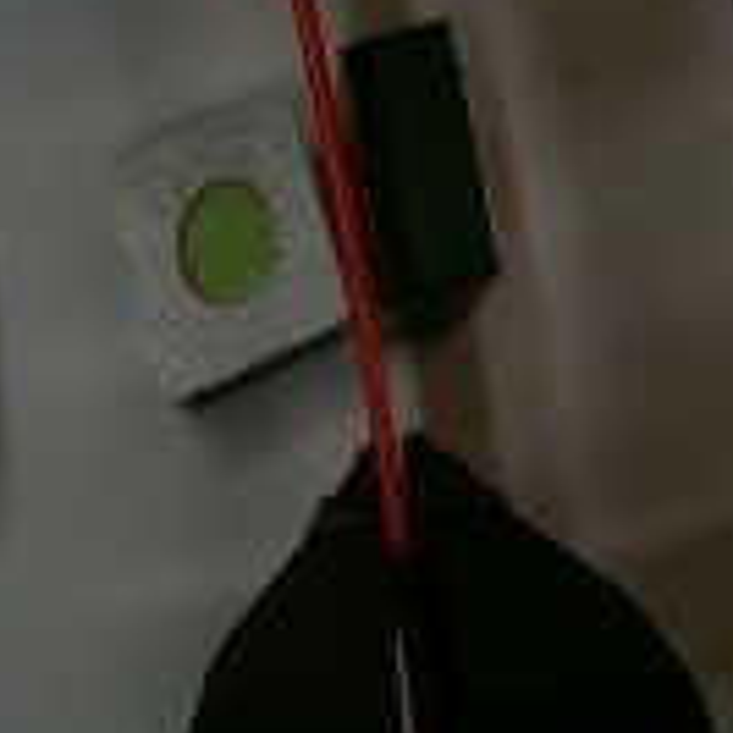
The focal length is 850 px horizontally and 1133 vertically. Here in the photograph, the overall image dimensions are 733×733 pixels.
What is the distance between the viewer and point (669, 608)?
0.168m

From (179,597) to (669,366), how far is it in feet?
0.339

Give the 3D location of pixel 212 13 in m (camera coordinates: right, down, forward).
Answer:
(-0.031, -0.053, 0.172)

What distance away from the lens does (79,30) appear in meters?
0.171

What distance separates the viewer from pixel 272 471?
166mm

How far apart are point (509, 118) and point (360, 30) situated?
0.033m

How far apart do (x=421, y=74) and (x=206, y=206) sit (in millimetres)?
41

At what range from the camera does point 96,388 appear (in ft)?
0.543

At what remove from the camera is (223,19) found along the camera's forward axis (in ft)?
0.566

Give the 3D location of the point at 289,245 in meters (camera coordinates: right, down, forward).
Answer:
(-0.013, -0.016, 0.148)

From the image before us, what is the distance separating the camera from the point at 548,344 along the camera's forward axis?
6.68 inches

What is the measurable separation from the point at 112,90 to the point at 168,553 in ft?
0.228

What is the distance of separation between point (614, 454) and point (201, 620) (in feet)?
0.278

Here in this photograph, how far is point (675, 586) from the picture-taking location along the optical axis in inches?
6.63

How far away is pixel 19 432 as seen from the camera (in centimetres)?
16.4

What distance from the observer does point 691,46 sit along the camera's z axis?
17.6 cm

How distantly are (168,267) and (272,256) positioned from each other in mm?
18

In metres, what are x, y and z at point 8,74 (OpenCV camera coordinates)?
(-0.071, -0.043, 0.170)
